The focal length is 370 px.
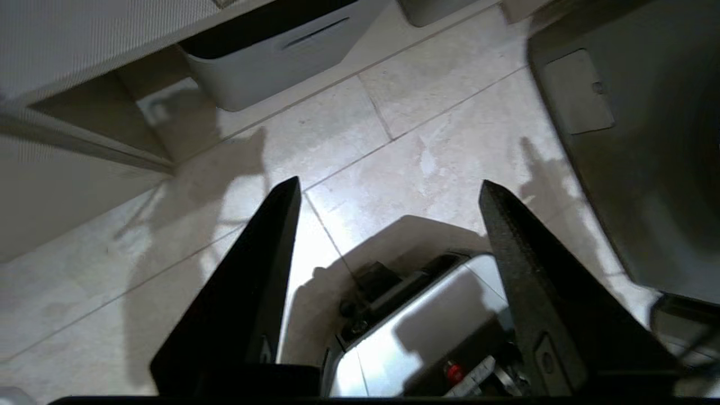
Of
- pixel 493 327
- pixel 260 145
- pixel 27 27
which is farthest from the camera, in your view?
pixel 260 145

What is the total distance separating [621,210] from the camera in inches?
30.61

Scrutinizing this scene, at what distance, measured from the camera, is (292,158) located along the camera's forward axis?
26.55 inches

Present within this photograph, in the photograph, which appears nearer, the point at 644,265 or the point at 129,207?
the point at 129,207

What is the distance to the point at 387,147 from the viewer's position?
0.720 meters

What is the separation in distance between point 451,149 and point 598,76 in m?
0.291

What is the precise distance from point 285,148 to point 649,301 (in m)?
0.962

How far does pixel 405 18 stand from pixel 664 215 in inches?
24.41

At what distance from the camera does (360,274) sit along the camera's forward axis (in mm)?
715

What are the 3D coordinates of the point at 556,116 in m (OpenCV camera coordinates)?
(0.433, -0.194, 0.803)

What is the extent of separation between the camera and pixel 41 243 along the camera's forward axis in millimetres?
553

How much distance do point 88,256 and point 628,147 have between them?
97.2cm

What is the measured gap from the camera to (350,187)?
0.704 meters

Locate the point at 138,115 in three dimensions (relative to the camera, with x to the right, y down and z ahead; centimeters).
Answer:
(-31.2, -12.8, 52.3)

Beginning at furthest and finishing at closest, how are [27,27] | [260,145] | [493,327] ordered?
[260,145] → [493,327] → [27,27]

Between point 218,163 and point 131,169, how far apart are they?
237 millimetres

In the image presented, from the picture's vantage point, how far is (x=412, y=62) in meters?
0.730

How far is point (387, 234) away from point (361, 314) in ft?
0.749

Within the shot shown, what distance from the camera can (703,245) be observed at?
661 mm

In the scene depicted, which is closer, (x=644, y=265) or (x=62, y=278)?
(x=62, y=278)

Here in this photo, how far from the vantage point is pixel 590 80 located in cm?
68.8

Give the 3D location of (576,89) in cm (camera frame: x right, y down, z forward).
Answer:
(43.2, -22.9, 72.5)
